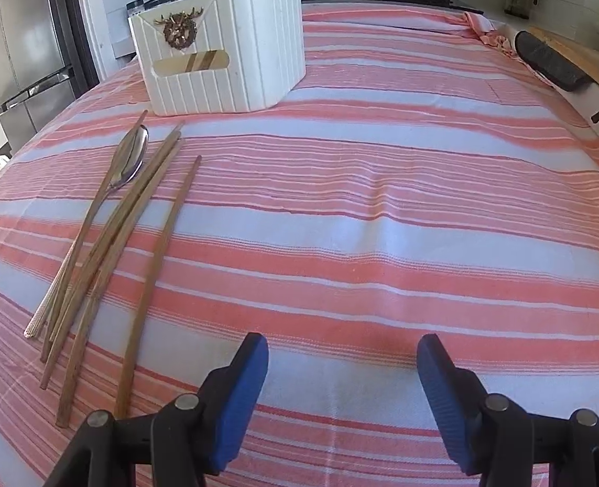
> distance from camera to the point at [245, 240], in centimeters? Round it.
roughly 17 cm
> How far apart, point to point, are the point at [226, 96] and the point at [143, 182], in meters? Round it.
roughly 0.12 m
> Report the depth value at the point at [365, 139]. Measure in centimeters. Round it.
roughly 23 cm
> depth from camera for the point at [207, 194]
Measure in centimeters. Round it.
roughly 20 cm
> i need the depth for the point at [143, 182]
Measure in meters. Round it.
roughly 0.22 m
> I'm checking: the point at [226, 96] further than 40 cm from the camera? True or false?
false
